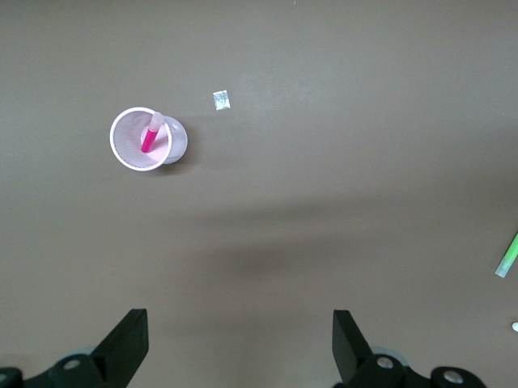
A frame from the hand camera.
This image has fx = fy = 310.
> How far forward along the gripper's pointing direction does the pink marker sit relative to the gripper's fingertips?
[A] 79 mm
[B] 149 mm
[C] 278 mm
C
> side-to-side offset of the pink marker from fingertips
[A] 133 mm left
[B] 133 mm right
A
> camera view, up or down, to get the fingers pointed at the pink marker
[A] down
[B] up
B
